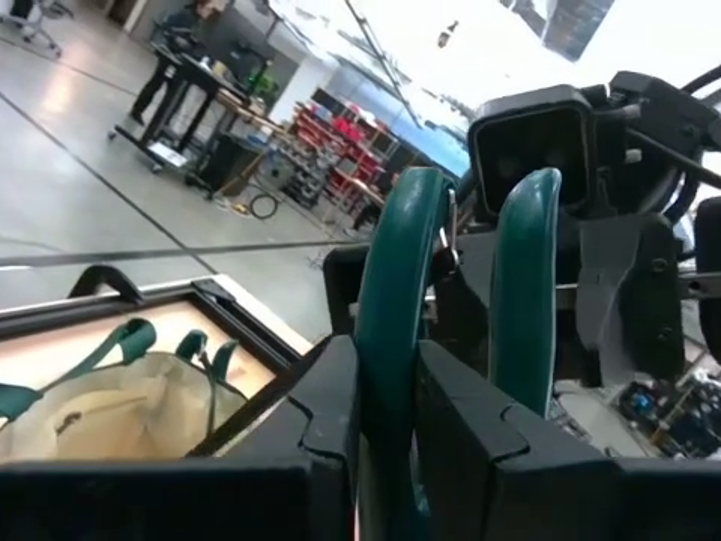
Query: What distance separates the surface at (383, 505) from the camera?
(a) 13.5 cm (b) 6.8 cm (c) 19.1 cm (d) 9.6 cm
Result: (d)
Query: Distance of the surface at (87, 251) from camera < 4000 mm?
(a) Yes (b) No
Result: (a)
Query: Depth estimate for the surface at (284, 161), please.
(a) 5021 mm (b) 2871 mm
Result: (a)
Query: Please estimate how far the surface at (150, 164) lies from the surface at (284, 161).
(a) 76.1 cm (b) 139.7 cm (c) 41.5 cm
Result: (b)
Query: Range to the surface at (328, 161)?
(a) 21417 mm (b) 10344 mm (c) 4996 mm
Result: (c)
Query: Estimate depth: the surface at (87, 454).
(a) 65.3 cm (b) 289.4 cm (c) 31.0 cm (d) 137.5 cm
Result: (c)
